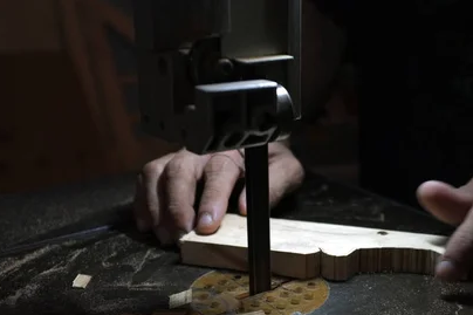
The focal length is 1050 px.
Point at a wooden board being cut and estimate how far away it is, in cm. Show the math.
Pixel: (316, 250)
Edges: (180, 245), (443, 252)
Size in pixels = sqrt((443 - 180)^2 + (252 - 245)^2) = 263 px
Real size ≈ 14.5 cm
Distance = focal length * real size / size in pixels = 1050 * 14.5 / 263 = 57.9 cm
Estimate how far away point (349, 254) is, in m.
0.566
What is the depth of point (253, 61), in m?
0.485
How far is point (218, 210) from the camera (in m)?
0.608
